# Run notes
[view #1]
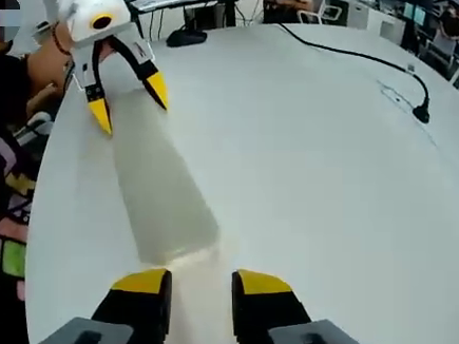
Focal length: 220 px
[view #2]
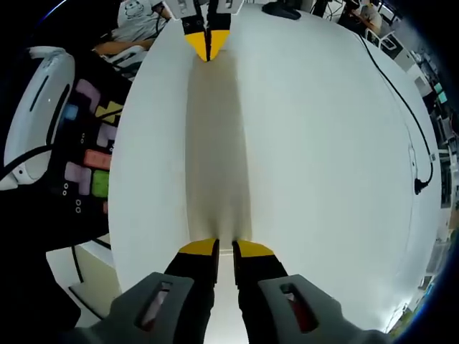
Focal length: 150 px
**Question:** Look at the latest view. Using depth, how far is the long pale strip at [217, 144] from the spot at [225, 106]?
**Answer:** Roughly 40 mm in a straight line.

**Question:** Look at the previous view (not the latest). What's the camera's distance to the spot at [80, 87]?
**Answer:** The camera is 217 mm from the spot at [80, 87].

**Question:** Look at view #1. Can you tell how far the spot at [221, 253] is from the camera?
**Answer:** Approximately 164 mm.

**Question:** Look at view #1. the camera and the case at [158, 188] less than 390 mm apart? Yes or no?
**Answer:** Yes

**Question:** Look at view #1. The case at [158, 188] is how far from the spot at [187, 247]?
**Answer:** Close to 65 mm.

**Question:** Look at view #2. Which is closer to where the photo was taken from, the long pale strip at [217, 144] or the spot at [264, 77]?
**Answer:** The long pale strip at [217, 144] is closer.

